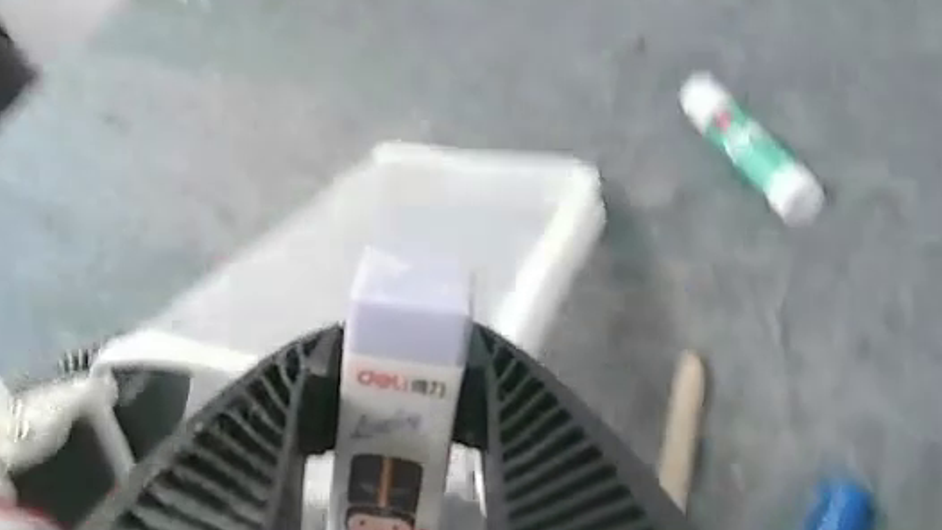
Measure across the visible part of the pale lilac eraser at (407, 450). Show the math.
Actual span: about 1.7 cm
Edges: (335, 440), (449, 456)
Span in the image = sqrt((449 - 335)^2 + (456 - 440)^2) = 115 px
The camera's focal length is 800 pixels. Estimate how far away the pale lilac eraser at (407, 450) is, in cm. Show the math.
Depth = focal length * actual span / span in the image = 800 * 1.7 / 115 = 11.8 cm
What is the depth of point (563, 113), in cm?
46.0
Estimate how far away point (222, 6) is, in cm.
70.1
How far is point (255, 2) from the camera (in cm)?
68.5
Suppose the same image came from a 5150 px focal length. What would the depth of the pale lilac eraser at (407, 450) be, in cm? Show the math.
Depth = focal length * actual span / span in the image = 5150 * 1.7 / 115 = 76.1 cm
